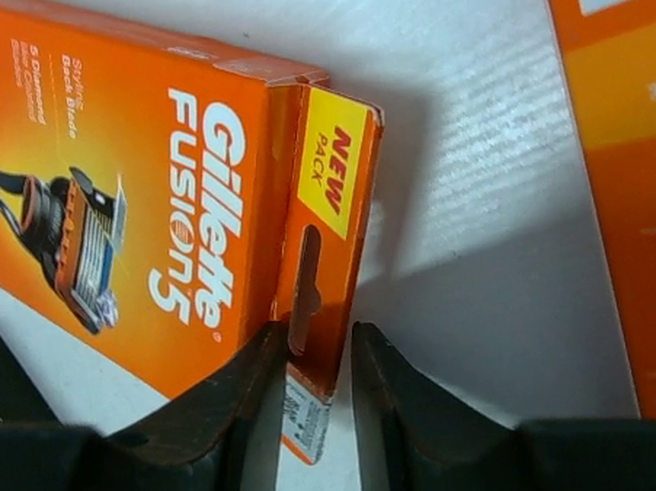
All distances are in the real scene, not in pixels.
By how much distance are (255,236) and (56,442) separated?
0.321ft

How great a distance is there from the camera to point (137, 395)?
0.737 ft

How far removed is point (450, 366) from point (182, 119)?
0.087 metres

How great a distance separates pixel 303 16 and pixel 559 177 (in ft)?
0.228

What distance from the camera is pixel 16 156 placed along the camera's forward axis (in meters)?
0.176

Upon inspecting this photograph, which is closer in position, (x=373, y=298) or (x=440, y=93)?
(x=440, y=93)

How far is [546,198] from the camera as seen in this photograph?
116 mm

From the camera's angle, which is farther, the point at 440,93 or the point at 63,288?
the point at 63,288

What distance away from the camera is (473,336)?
13.4 cm

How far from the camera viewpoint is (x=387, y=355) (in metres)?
0.115

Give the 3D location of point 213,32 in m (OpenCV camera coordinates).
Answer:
(-0.031, -0.057, 0.153)

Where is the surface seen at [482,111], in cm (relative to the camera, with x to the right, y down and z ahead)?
(3.2, -2.8, 11.9)

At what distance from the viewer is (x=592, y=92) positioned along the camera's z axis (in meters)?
0.085

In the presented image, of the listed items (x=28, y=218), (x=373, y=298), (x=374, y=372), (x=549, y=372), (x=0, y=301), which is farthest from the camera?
(x=0, y=301)

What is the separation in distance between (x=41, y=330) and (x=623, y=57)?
252 mm

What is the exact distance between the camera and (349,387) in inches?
6.31

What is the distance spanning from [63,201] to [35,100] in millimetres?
29

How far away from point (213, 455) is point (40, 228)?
0.146 metres

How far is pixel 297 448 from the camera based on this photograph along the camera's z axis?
0.509ft

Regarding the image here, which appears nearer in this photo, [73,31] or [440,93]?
[440,93]

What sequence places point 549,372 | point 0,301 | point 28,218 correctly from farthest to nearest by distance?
point 0,301, point 28,218, point 549,372

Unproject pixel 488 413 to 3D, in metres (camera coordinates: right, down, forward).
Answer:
(0.039, 0.041, 0.138)

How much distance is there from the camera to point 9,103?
6.66 inches
